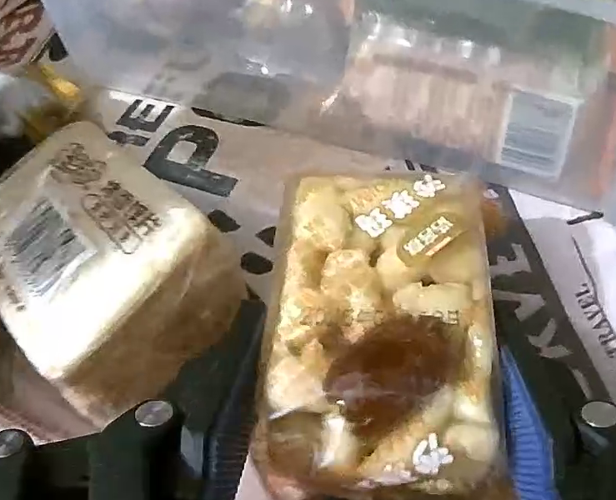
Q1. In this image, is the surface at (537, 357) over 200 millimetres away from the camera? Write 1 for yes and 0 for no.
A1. 0

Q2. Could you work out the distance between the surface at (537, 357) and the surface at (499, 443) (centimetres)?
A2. 1.8 centimetres

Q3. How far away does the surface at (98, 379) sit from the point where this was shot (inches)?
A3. 4.2 inches

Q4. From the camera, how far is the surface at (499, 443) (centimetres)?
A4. 8.4 centimetres

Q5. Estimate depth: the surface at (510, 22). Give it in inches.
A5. 4.1 inches

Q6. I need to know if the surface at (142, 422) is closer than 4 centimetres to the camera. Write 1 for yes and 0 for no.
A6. 0

